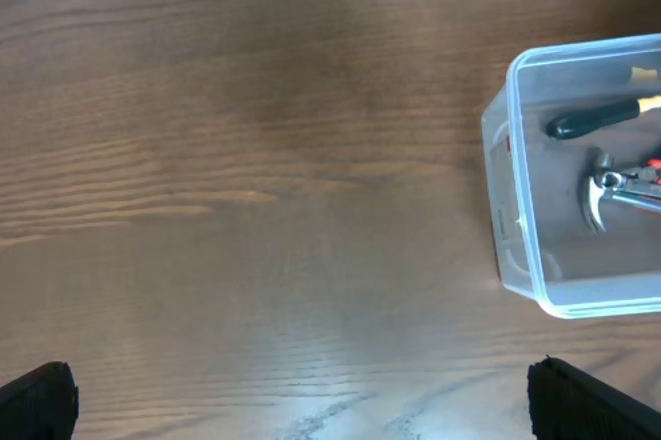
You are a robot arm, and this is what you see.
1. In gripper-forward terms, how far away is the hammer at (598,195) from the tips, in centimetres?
28.1 centimetres.
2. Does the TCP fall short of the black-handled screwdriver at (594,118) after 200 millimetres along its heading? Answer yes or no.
Yes.
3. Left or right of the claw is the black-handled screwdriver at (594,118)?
Right.
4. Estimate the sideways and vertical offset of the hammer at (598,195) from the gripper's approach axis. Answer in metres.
0.244 metres to the right, 0.067 metres down.
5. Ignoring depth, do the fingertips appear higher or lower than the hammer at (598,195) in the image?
Lower.
